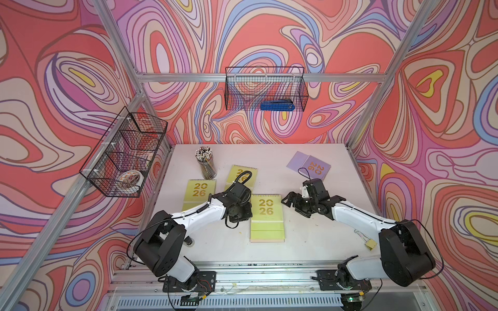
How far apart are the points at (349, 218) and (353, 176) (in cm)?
59.4
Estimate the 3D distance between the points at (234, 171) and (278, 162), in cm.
27.1
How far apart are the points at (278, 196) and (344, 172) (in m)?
0.434
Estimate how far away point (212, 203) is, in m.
0.601
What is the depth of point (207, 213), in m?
0.553
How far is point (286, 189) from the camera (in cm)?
101.8
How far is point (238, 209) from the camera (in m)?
0.735
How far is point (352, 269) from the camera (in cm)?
62.7
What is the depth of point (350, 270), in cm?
63.5
